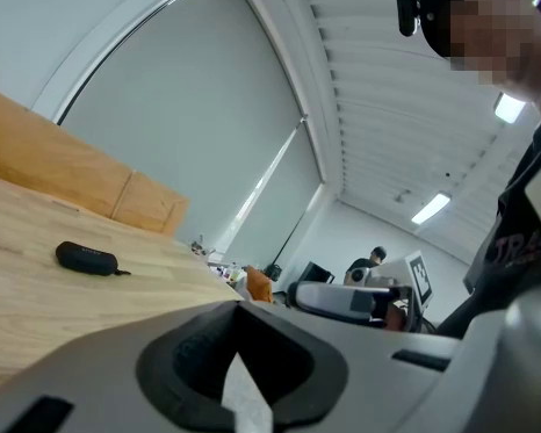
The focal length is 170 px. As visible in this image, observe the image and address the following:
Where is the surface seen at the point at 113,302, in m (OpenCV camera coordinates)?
(-0.340, 0.199, 0.269)

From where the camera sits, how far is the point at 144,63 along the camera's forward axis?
586mm

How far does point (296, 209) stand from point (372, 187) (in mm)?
1689

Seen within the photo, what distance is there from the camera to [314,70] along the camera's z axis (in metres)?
1.59

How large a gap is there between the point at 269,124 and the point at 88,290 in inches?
73.83

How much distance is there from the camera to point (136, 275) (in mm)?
417

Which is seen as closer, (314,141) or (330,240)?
(314,141)

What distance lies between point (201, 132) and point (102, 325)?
48.40 inches

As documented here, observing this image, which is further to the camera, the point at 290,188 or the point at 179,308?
the point at 290,188

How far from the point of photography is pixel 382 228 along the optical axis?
372.3 centimetres

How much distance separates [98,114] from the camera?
20.26 inches

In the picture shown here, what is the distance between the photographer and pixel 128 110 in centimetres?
63.9

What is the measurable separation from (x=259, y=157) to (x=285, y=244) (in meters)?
1.80

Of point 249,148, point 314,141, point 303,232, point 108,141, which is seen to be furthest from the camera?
point 303,232

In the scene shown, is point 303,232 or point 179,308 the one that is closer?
point 179,308

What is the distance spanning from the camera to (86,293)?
0.23m

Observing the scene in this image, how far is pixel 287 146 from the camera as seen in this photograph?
206.3 cm

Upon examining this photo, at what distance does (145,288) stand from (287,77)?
2.18 metres

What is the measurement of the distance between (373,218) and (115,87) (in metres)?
4.56

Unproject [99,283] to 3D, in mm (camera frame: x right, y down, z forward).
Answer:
(-397, 167, 278)

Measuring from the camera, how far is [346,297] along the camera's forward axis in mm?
146

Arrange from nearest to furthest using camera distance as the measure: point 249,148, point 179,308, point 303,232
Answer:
point 179,308
point 249,148
point 303,232

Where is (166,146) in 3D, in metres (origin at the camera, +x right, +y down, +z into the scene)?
(-0.640, -0.448, 0.930)
